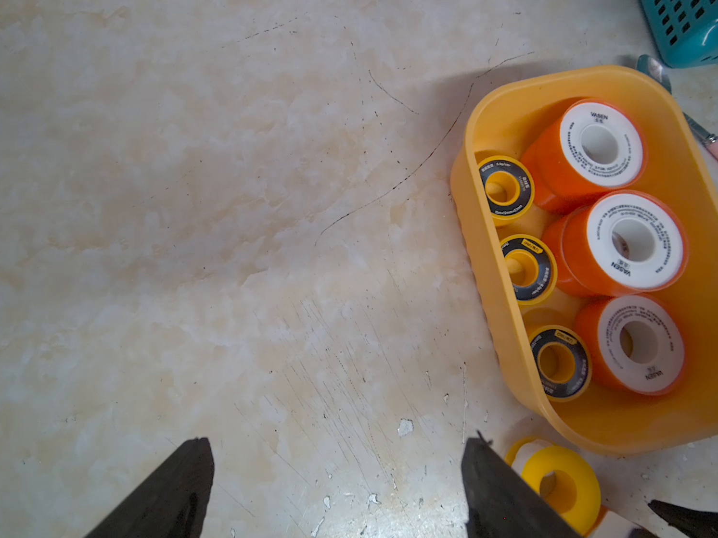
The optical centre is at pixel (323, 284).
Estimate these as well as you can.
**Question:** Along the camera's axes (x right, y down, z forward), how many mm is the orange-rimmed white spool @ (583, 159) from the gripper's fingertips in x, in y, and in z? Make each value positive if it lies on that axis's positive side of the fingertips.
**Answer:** (187, -133, 141)

